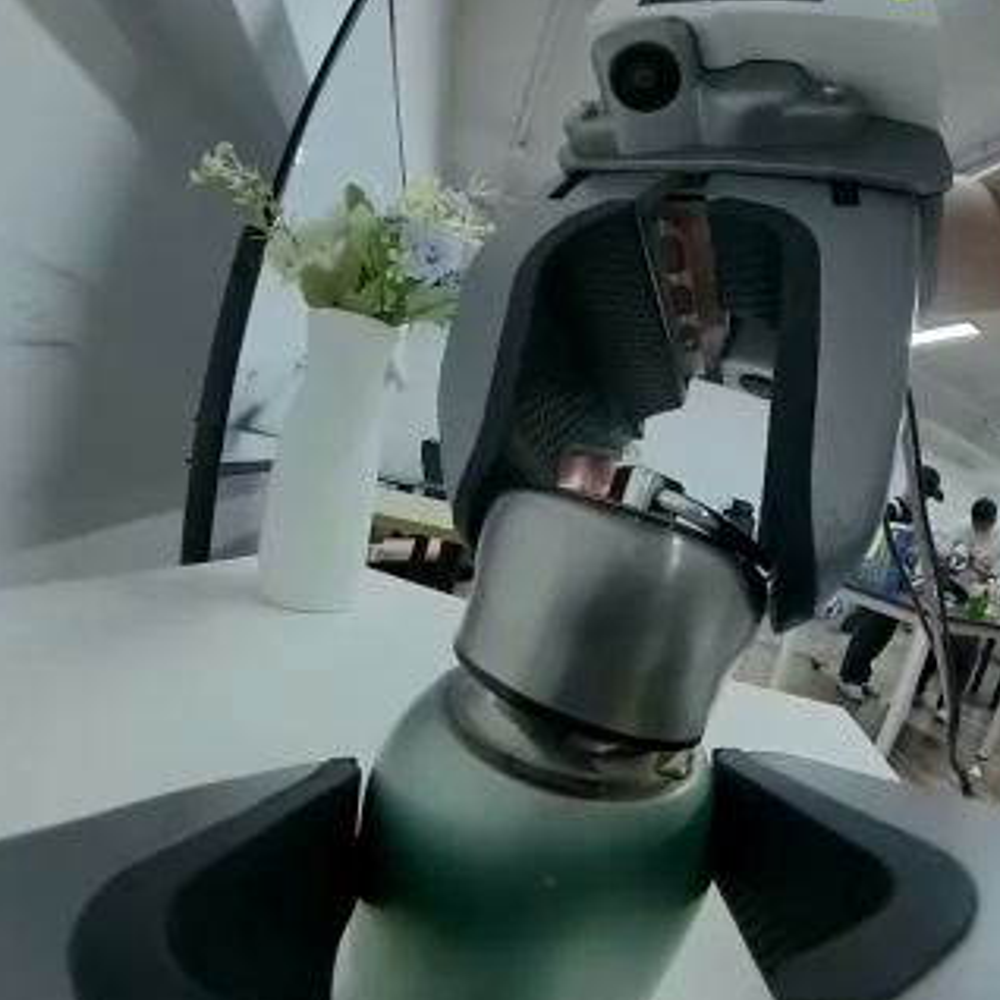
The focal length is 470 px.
How wide does the hand have to open to take the steel lid seen at <608, 611>?
A: 28 millimeters B: 50 millimeters C: 8 millimeters D: 15 millimeters
Answer: B
Need depth of the steel lid seen at <608, 611> from the camera.
A: 342 millimeters B: 124 millimeters C: 206 millimeters D: 74 millimeters
Answer: D
